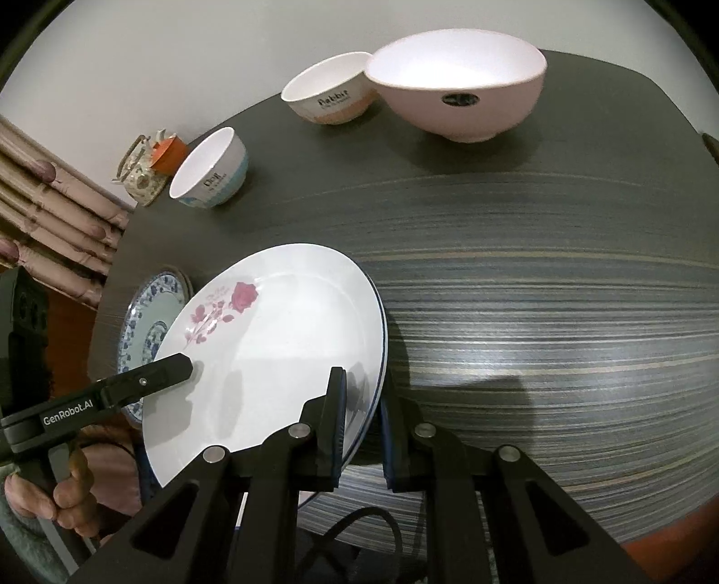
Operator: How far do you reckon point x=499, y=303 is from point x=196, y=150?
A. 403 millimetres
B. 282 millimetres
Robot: A
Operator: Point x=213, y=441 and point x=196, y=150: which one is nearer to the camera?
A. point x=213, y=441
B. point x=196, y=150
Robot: A
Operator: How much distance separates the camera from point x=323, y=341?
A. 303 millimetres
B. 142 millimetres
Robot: B
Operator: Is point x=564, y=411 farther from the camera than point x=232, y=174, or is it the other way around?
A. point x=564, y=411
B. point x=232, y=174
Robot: B
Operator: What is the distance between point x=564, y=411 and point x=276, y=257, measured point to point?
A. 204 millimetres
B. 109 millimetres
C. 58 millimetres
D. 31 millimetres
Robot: A
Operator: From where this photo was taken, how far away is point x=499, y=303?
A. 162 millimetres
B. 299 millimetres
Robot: A
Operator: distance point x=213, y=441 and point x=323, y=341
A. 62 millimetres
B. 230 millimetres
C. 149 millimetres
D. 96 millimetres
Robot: D
